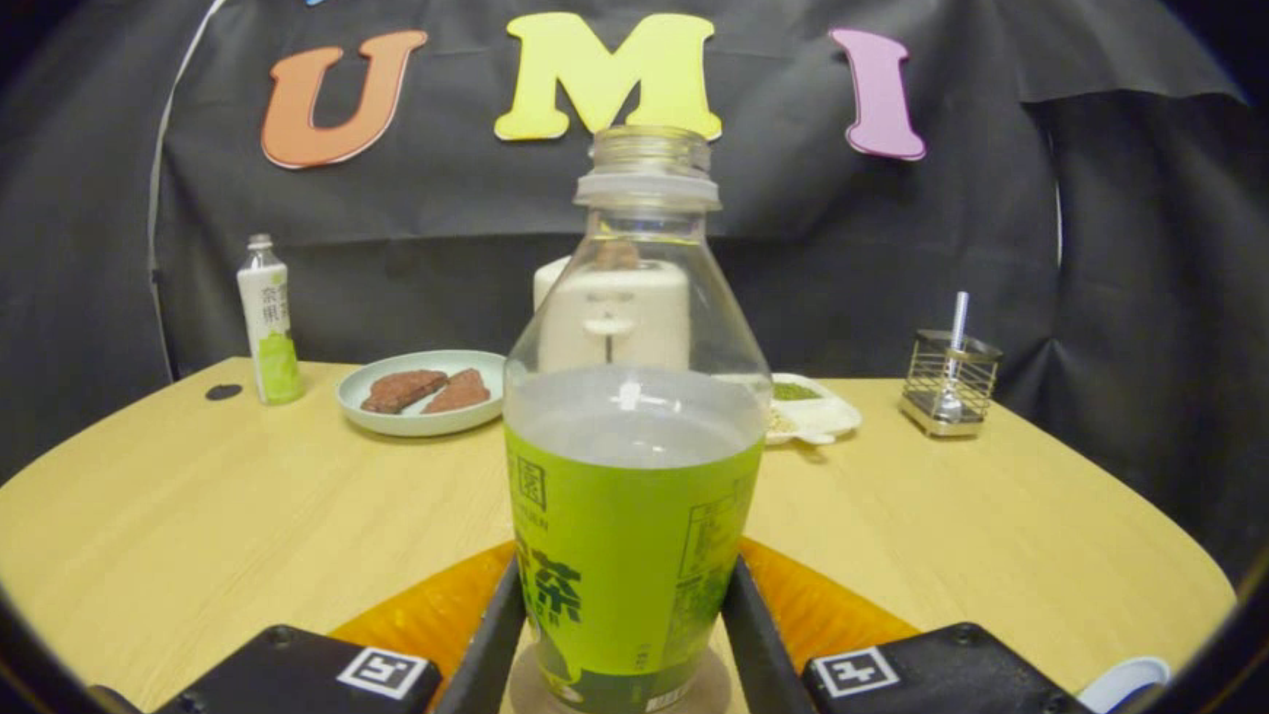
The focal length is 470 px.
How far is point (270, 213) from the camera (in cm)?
54.2
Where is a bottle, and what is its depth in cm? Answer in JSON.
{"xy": [634, 382], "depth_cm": 9.6}
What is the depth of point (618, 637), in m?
0.102
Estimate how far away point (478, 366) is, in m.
0.556
